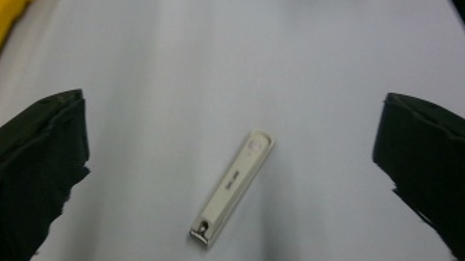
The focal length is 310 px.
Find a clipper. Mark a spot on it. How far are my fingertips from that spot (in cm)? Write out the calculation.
Where the fingertips would meet: pixel (228, 113), depth ≈ 11.4 cm
Clipper: pixel (232, 190), depth ≈ 15.8 cm
Ahead = object depth - fingertip depth = 15.8 - 11.4 = 4.4 cm
Right of the fingertips ≈ 0.6 cm
Down from the fingertips ≈ 4.3 cm
Distance = √(ahead² + right² + down²) = √(4.4² + 0.6² + 4.3²) = 6.2 cm
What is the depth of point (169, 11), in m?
0.255
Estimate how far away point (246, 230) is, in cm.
16.0
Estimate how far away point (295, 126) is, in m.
0.187
